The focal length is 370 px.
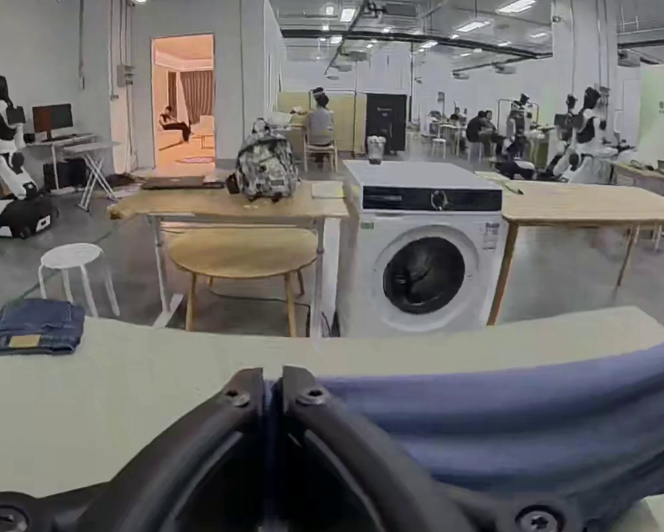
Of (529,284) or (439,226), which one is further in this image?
(529,284)

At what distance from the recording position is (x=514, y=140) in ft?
19.828

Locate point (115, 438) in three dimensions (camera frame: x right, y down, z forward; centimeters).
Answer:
(-36.7, 32.7, 55.2)

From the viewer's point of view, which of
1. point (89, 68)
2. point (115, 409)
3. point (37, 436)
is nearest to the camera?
point (37, 436)

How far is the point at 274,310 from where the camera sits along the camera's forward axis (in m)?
2.122

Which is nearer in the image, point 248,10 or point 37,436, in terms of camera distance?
point 37,436

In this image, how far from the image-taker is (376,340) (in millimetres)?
957

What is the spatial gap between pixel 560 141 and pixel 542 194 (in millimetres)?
3912

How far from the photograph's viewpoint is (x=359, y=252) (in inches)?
55.81

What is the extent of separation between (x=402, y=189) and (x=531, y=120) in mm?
6113

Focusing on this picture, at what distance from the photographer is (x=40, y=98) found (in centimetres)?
379.7

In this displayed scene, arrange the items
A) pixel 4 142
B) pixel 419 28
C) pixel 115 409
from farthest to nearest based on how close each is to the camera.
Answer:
pixel 419 28 > pixel 4 142 > pixel 115 409

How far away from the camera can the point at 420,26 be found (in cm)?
723.1

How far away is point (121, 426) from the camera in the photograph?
1.896ft

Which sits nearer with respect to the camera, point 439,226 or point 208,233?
point 439,226

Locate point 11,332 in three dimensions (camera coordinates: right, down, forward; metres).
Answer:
(-0.760, 0.200, 0.672)

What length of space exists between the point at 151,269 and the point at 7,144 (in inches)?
77.42

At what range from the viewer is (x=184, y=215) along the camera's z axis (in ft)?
4.344

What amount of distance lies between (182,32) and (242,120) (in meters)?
1.886

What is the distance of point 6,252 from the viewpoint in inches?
94.94

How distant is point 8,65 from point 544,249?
6.680m

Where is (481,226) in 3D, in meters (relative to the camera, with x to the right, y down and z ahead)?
(0.595, -0.138, 1.413)

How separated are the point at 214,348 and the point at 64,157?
5.028m
